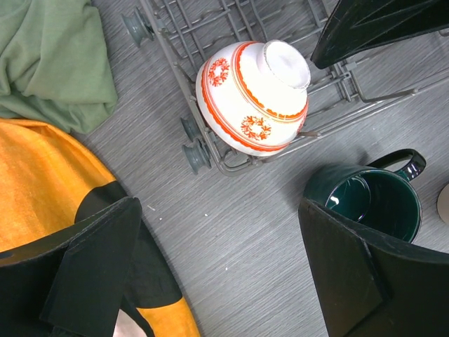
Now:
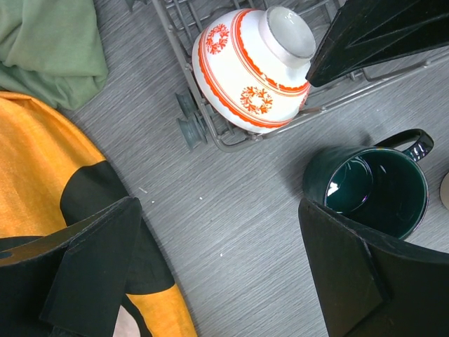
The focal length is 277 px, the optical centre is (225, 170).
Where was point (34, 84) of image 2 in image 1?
[49, 111]
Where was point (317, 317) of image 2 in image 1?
[320, 329]
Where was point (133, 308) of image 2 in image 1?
[143, 322]
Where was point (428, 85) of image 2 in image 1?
[422, 104]
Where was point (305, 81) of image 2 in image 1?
[302, 108]
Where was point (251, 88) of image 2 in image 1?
[251, 117]
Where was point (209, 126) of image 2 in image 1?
[212, 151]
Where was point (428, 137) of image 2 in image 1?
[420, 157]
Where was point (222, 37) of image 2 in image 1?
[223, 71]
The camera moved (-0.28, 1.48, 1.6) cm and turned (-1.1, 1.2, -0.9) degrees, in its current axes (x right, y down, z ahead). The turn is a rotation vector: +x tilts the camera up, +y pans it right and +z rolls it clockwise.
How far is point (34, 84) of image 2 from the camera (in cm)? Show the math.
Match in image 1: (49, 111)
Lens distortion: small
Corrected for the turn = (49, 111) rotated by (1.1, -1.2, 0.9) degrees = (41, 102)
Shift in y = 102 - 84 = 18 px
Pixels from centre = 102 - 170 = -68 px
Depth = (focal length * move down - pixels from centre * move ahead) / shift = (277 * 1.48 - (-68) * 1.6) / 18 = (409.96 - (-108.8)) / 18 = 518.76 / 18 = 28.8 cm
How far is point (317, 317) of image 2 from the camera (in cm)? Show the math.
Match in image 1: (320, 329)
Lens distortion: small
Corrected for the turn = (320, 329) rotated by (1.1, -1.2, 0.9) degrees = (310, 322)
Shift in x = 310 - 317 = -7 px, too small to triangulate
Depth by eye ~ 33.8 cm
